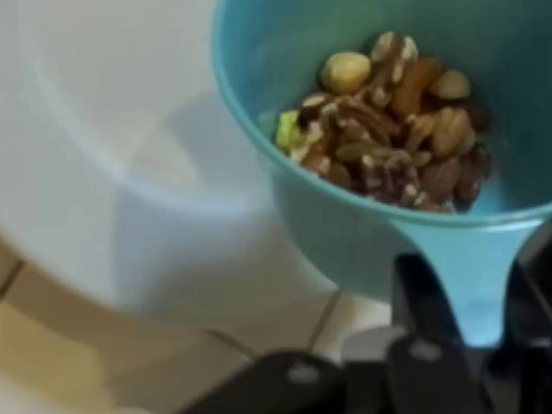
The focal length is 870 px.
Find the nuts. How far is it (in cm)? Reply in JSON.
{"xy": [403, 136], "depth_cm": 22.7}
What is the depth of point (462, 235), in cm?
15.9
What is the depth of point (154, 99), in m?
0.269
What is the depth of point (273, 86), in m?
0.214
